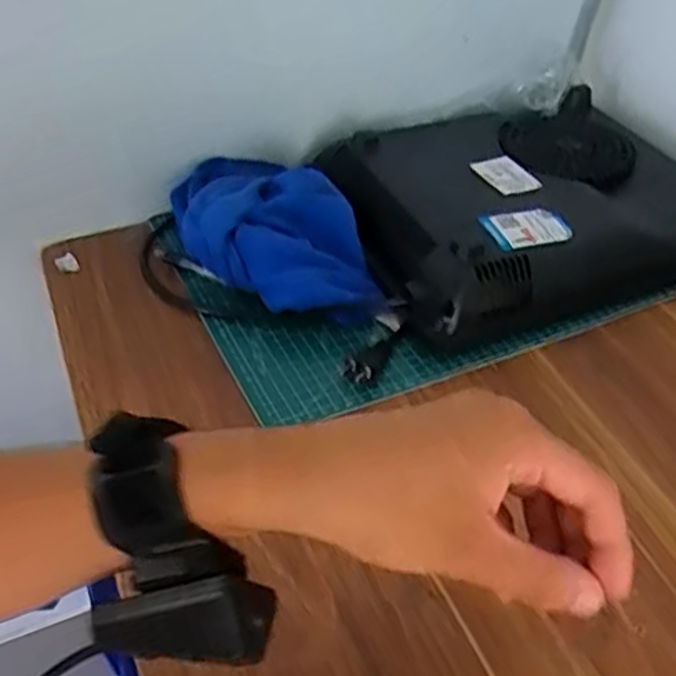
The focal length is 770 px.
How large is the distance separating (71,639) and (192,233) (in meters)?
0.879

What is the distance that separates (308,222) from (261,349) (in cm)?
11.6

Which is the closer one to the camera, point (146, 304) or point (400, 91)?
point (146, 304)

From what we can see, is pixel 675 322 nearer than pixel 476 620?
No

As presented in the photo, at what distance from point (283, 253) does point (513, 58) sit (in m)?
0.370

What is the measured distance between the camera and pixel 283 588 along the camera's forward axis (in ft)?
1.423

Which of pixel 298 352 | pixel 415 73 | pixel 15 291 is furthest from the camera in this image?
pixel 15 291

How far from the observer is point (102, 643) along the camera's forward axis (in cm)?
30.6

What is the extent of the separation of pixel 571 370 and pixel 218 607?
388 mm

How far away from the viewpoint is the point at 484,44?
78.2 cm

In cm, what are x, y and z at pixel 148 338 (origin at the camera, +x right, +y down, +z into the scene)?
(-16.2, 0.1, 65.5)

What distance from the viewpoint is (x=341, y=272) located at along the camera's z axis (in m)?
0.627

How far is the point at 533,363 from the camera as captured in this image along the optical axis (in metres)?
0.590

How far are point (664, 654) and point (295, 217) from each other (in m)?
0.411

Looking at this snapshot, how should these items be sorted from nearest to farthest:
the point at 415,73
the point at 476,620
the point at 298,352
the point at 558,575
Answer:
the point at 558,575 < the point at 476,620 < the point at 298,352 < the point at 415,73

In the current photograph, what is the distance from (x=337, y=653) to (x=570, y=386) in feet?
0.895

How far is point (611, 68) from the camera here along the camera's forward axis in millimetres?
848

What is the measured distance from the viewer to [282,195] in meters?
0.641

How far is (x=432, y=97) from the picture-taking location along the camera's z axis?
81.3cm

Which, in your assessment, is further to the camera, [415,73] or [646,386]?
[415,73]

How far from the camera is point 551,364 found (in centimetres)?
59.1

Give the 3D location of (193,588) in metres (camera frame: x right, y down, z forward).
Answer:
(-0.053, 0.093, 0.279)

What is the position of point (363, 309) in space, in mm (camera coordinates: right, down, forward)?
(20, -22, 605)
